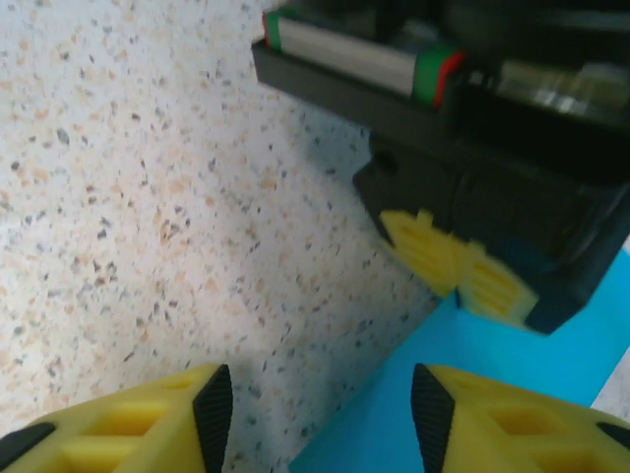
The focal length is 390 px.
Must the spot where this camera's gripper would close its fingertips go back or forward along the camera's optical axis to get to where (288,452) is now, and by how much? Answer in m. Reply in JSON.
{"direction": "forward", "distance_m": 0.022}

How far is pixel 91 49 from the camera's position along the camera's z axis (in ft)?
0.37

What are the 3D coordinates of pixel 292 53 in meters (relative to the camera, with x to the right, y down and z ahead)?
(-0.005, -0.036, 0.074)

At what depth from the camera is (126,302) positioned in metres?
0.10

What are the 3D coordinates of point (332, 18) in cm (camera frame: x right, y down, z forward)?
(0.3, -3.9, 6.7)

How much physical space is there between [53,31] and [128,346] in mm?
93

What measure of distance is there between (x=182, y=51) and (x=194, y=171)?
41mm

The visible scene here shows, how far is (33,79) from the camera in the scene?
0.11m

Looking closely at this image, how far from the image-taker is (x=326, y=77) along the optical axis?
0.227 ft

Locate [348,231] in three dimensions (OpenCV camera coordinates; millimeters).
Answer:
(12, -3, 137)

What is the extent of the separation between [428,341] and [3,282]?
0.13 m

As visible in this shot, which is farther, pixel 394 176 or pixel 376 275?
pixel 376 275

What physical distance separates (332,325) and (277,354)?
0.02 metres

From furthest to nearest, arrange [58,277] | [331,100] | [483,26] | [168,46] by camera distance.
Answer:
[168,46] → [58,277] → [331,100] → [483,26]

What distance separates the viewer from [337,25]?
0.07 m

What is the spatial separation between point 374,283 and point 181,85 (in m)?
0.09

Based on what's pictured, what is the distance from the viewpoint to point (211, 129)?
0.407 feet

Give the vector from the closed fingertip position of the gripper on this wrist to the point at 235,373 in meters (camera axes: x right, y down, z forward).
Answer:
(-0.025, 0.005, 0.020)

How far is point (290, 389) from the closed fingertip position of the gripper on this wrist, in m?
0.03

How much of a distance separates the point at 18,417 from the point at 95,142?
2.88 inches

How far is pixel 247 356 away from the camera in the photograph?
11.6 centimetres

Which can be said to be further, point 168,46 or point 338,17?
point 168,46

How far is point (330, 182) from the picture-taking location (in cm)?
13.8

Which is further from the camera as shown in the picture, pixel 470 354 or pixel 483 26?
pixel 470 354

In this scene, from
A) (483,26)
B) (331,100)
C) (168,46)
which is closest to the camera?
(483,26)

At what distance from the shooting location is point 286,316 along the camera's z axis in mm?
123

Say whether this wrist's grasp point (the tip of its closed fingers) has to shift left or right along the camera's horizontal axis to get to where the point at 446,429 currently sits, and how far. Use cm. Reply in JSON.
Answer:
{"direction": "right", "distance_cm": 2.3}
